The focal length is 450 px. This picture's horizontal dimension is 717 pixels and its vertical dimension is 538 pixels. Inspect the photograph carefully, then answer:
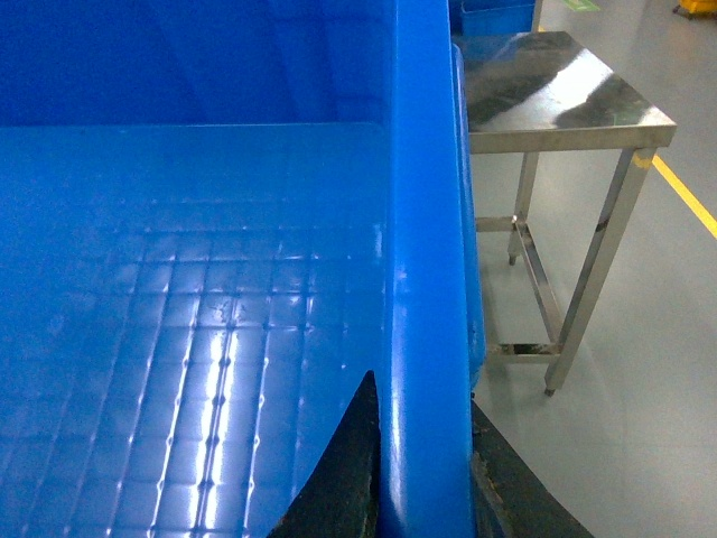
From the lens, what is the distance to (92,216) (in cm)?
29.2

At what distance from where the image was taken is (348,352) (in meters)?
0.24

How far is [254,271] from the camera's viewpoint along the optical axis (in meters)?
0.27

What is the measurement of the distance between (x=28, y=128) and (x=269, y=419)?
27.6 centimetres

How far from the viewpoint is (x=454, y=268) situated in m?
0.09

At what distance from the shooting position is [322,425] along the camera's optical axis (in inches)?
9.00

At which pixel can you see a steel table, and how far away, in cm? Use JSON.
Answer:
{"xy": [560, 101], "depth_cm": 85.8}

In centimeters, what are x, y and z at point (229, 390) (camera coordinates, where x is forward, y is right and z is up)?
(24.0, -7.4, -6.1)

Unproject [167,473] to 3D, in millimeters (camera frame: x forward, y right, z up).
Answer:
(224, -101, -100)

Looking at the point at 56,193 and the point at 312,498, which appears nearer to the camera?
the point at 312,498

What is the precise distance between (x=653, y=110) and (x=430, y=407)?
931 mm

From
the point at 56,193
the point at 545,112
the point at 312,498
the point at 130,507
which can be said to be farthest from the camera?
the point at 545,112

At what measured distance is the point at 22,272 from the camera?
277 mm

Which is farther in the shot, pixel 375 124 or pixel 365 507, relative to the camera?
pixel 375 124

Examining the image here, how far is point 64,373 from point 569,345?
1.10 metres

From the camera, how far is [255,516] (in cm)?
20.9

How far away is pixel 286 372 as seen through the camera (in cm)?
24.3

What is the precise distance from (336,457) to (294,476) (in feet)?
0.54
